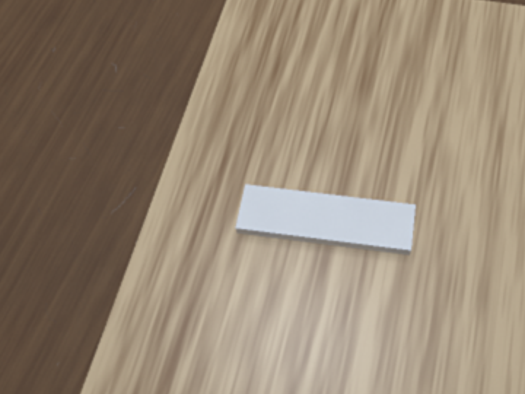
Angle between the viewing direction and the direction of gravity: 30 degrees
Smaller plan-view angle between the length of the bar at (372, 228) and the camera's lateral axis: 11 degrees
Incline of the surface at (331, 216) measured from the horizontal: 0 degrees
